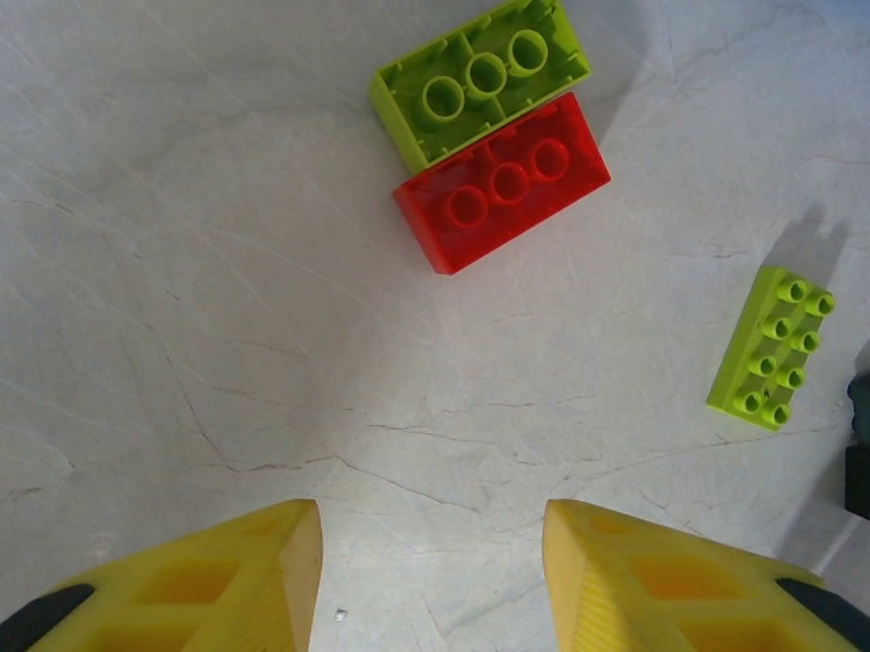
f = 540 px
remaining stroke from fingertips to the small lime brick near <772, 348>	4.9 in
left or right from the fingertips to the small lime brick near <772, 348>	right
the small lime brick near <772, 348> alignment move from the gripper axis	right 5.6 in; down 1.2 in
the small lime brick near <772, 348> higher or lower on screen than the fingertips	higher
